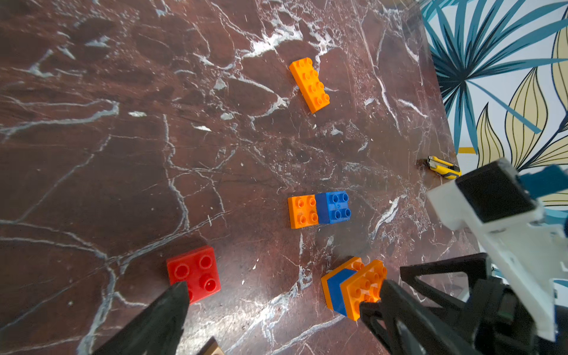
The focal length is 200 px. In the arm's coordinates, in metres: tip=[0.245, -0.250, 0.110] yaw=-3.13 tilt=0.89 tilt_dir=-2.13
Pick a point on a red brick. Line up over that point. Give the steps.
Red brick: at (193, 277)
Spot straight below the gripper: (220, 262)
Error right in the picture ≈ -0.025 m
Error up in the picture ≈ -0.005 m
Picture right, in the arm's axes = (cos(yaw), sin(yaw)) = (cos(-3.13), sin(-3.13)) = (-1.000, -0.012)
Picture up, in the arm's axes = (-sin(yaw), cos(yaw)) = (0.012, -1.000)
Move = error right × picture right + error up × picture up = -0.025 × (-1.000, -0.012) + (-0.005) × (0.012, -1.000) = (0.025, 0.005) m
Target = tip + move = (0.245, -0.250) + (0.025, 0.005) = (0.270, -0.245) m
Distance to move = √(0.025² + 0.005²) = 0.025 m
Lined up before the move (within 0.02 m)? 0.025 ≥ 0.02, so no
